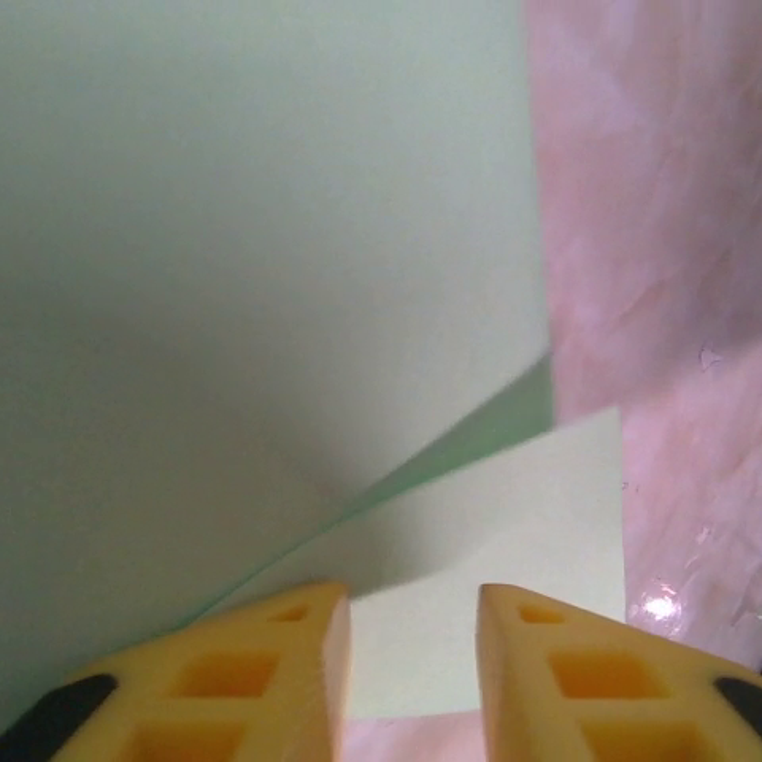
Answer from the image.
Which way is the paper at (229, 238), left or right of the gripper jaws?
Answer:
Left.
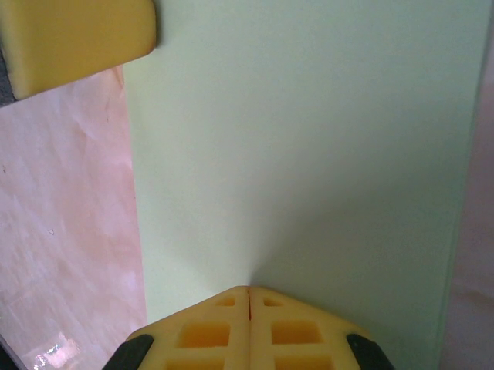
Which way is the paper at (309, 154), left or right of the gripper jaws?
Answer:
Right.
